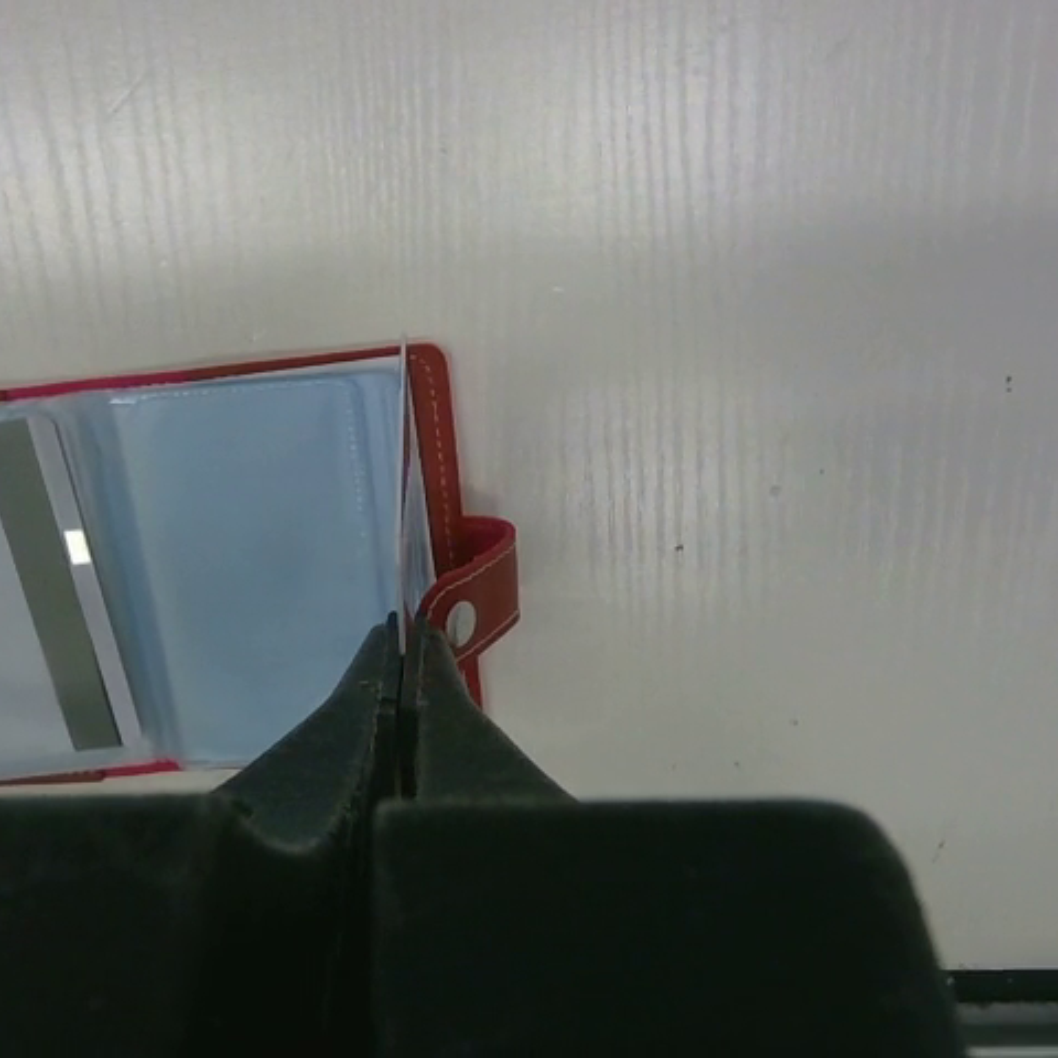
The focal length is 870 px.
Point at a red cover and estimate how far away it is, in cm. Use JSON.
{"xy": [470, 538], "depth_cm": 20.6}
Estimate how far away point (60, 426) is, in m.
0.195
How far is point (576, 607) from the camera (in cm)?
21.4
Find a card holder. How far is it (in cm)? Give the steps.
Position in the image: (93, 574)
Endpoints: (133, 378), (175, 766)
Apparent size = √((175 − 133)² + (766 − 378)²) = 390 px
Real size ≈ 9.8 cm
Depth = focal length × real size ÷ apparent size = 870 × 9.8 ÷ 390 = 21.9 cm
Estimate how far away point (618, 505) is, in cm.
20.6
